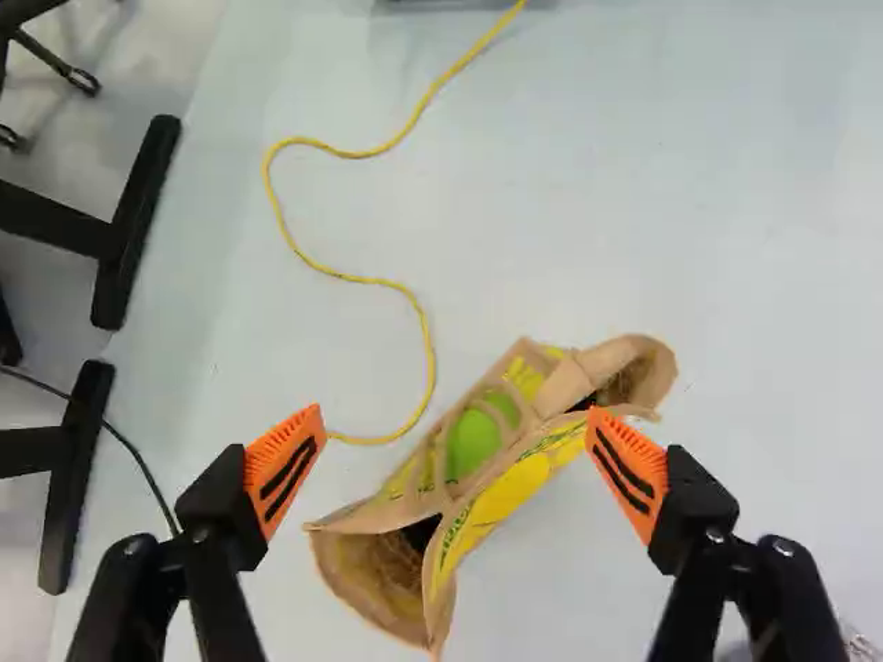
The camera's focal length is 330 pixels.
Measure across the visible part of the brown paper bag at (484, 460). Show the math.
Physical size ≈ 38.0 cm
Edges: (355, 609), (581, 350)
Size in the image = √((581 - 355)² + (609 - 350)²) = 344 px
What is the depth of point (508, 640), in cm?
62.8
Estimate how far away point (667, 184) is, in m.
0.653
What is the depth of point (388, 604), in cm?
37.1
